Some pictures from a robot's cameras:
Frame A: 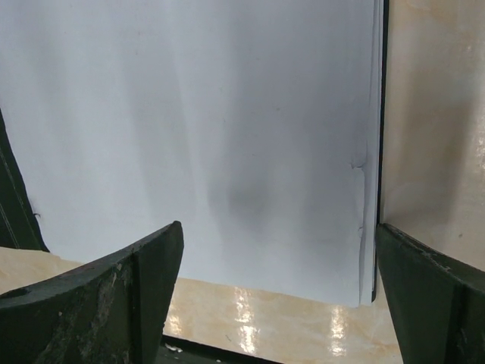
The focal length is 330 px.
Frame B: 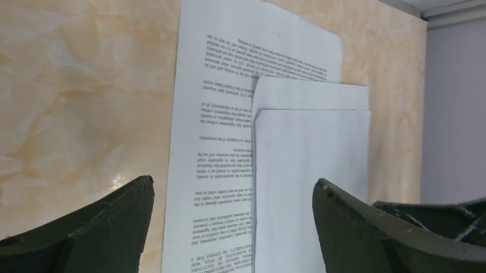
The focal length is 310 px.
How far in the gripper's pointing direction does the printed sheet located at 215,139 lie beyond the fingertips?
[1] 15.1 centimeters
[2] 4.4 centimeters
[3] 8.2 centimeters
[3] 8.2 centimeters
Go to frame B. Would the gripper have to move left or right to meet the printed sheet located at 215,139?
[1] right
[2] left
[2] left
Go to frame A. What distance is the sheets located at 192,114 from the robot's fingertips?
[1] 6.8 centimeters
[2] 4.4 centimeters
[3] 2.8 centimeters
[1] 6.8 centimeters
